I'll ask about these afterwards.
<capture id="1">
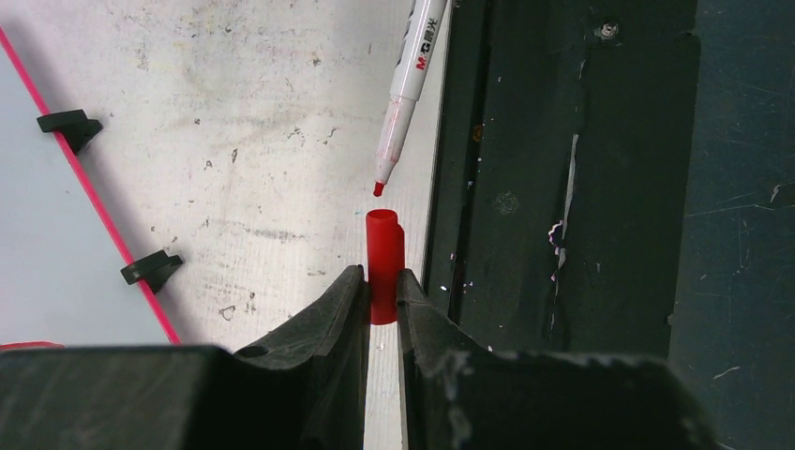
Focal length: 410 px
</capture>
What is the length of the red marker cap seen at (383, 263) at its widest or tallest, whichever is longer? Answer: Roughly 41 millimeters.
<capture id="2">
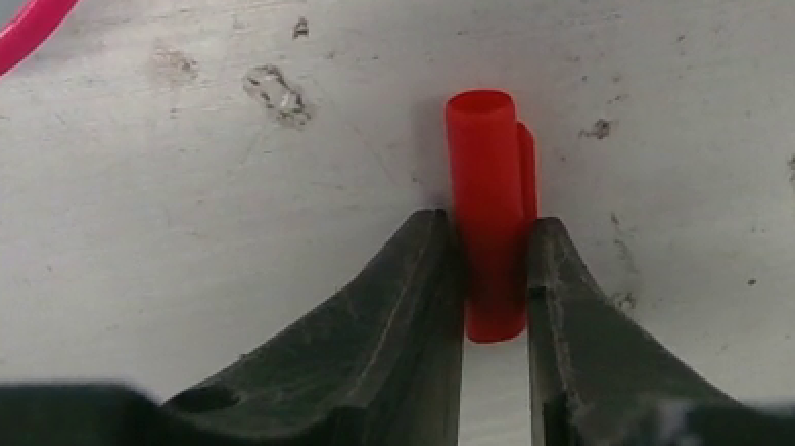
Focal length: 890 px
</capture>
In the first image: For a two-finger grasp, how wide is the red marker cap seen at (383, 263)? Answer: Around 13 millimeters, I'd say.
